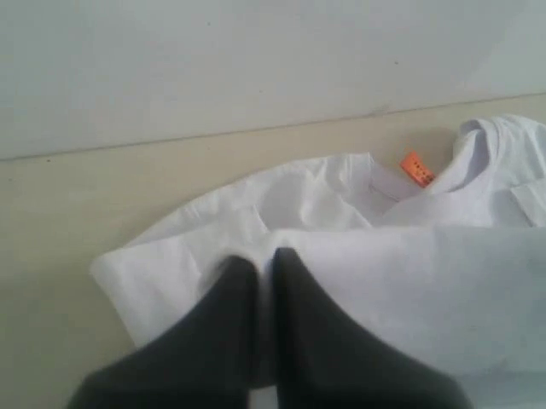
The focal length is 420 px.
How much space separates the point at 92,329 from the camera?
25.0cm

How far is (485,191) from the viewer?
0.334 meters

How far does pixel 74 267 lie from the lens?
0.267 meters

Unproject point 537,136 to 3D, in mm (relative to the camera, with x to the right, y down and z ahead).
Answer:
(239, -44, 381)

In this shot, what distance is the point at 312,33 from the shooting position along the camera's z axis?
0.280 meters

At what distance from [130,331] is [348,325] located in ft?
0.687

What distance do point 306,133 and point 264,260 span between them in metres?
0.265

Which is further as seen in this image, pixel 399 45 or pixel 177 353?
pixel 399 45

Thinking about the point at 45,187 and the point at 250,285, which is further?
the point at 45,187

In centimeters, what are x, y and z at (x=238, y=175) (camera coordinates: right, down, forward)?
(-2.5, -0.7, 32.1)

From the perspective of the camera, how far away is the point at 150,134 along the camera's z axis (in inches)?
12.47

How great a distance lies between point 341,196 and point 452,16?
0.498ft

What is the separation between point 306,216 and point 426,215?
85 millimetres

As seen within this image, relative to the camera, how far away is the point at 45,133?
0.948 feet

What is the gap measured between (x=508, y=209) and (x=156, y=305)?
278 millimetres

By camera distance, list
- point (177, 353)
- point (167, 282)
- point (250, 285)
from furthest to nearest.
point (167, 282) > point (250, 285) > point (177, 353)

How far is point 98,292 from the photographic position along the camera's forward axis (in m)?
0.262

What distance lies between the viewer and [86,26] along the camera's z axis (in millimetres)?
232

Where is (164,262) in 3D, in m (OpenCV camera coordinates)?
(-0.066, 0.047, 0.259)

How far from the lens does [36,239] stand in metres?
0.272

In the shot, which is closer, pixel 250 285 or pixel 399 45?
pixel 250 285

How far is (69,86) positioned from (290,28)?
5.64 inches

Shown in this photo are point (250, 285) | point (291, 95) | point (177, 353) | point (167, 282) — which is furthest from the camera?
point (291, 95)
